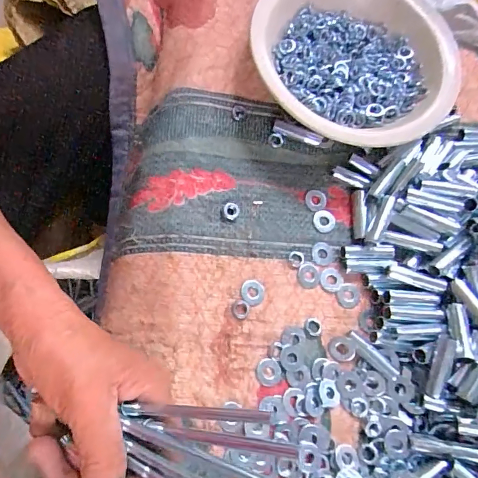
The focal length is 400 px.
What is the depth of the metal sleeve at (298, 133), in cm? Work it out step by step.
Opposite edges: (273, 125), (323, 141)
Real size ≈ 4.5 cm
Size in pixels = sqrt((323 - 273)^2 + (141 - 125)^2) = 52 px
Distance from the camera = focal length * real size / size in pixels = 400 * 4.5 / 52 = 34.6 cm
